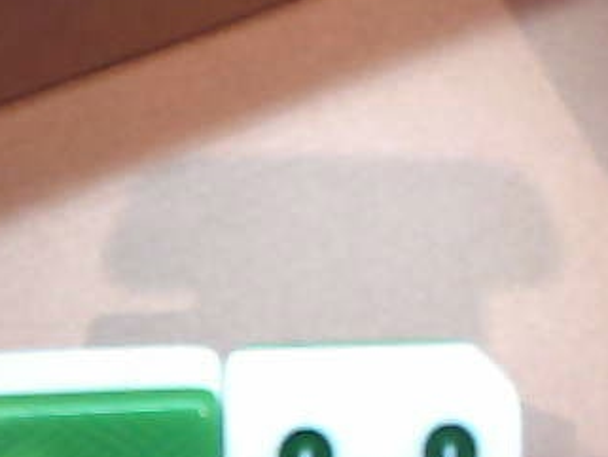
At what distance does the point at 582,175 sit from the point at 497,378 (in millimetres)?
94

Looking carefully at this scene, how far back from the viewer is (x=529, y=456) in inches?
6.37

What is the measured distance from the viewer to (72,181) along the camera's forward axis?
16.5 cm

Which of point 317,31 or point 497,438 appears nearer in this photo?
point 497,438

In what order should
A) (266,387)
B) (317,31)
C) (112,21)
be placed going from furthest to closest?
(317,31), (112,21), (266,387)

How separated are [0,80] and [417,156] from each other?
82 millimetres

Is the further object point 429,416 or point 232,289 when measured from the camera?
point 232,289

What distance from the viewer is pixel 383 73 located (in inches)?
7.09

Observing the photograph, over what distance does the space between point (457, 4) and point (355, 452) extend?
4.78 inches

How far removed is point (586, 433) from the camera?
0.164 m

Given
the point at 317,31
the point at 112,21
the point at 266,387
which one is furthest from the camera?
the point at 317,31

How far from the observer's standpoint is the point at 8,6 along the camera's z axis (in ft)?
0.440

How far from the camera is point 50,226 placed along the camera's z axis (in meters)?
0.162

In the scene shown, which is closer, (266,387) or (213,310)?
(266,387)

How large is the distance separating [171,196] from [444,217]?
0.179 feet

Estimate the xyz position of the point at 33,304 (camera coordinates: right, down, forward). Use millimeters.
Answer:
(-49, 14, 158)

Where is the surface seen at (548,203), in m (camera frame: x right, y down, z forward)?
(0.050, -0.005, 0.177)

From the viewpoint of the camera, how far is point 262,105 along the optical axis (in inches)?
6.87

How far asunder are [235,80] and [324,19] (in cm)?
2.4

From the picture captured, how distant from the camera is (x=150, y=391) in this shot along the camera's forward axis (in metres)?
0.093

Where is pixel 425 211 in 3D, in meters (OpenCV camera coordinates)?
(0.024, -0.003, 0.173)

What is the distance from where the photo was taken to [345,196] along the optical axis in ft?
0.563
